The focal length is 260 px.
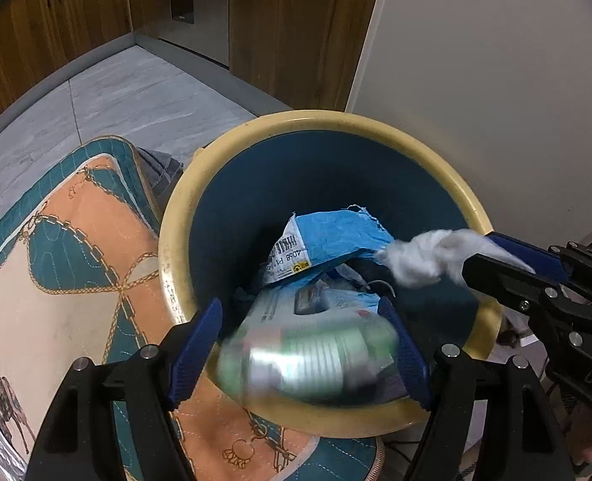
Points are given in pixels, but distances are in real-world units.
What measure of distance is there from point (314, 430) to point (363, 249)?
0.18 meters

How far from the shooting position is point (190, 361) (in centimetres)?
7.7

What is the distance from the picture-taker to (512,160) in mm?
165

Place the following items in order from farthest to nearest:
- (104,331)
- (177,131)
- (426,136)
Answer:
(177,131)
(426,136)
(104,331)

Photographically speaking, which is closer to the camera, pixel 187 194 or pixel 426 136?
pixel 187 194

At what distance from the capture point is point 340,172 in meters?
0.26

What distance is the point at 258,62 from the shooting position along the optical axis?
47.0 centimetres

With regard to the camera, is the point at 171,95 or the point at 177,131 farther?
the point at 171,95

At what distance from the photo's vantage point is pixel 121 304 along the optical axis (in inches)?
5.80

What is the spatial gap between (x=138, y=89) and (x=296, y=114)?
845 mm

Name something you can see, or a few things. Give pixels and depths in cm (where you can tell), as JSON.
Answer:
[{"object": "medicine box", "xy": [308, 360]}, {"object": "bin", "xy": [177, 229], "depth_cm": 14.9}]

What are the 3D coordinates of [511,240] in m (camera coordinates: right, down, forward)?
(0.119, 0.001, 0.107)

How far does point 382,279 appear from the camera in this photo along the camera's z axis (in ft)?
0.85

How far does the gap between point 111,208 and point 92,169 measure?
0.07 meters

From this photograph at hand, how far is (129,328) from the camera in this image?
140 millimetres

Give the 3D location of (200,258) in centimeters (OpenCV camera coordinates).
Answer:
(-6.5, 1.3, 16.7)

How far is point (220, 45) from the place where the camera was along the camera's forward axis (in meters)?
0.52

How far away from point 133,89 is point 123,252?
0.89m
